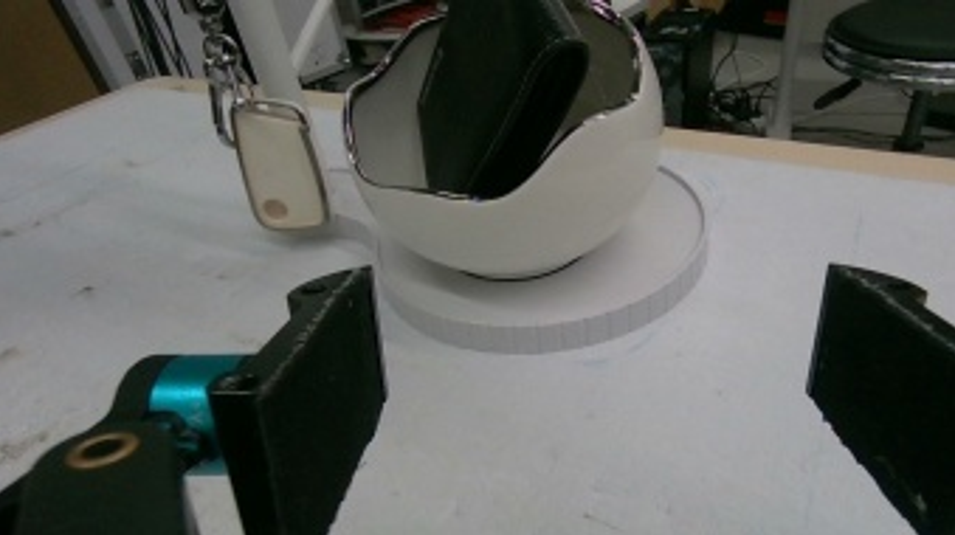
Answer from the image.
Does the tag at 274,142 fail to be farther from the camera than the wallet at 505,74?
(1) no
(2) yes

1

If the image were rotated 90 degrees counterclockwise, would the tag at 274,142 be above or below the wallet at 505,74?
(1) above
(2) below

2

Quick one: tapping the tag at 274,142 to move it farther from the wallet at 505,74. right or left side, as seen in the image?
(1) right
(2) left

1

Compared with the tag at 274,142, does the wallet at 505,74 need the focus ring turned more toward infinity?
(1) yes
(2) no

2

